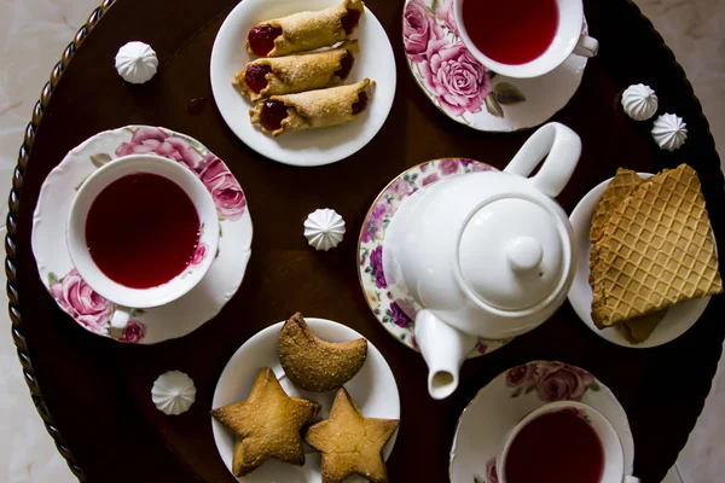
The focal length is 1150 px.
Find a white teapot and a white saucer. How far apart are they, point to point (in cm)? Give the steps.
White teapot: pixel (485, 252), depth ≈ 66.8 cm
White saucer: pixel (80, 290), depth ≈ 75.0 cm
Difference in the image plane ≈ 25.6 cm
Depth difference = 75.0 - 66.8 = 8.2 cm
Total distance = √(difference in the image plane² + depth difference²) = √(25.6² + 8.2²) = 26.9 cm
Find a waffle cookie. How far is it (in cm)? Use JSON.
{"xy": [655, 250], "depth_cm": 82.1}
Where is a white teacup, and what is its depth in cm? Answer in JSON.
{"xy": [106, 283], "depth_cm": 73.1}
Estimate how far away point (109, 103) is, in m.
0.771
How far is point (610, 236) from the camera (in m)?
0.809
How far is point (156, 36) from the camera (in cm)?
78.0
